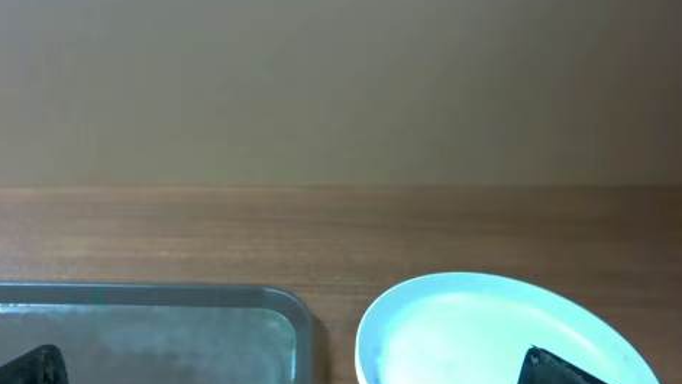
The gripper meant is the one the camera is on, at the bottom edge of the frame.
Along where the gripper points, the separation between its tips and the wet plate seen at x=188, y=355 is 198 mm.
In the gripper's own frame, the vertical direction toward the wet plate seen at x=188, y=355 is down.
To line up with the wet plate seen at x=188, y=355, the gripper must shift left.
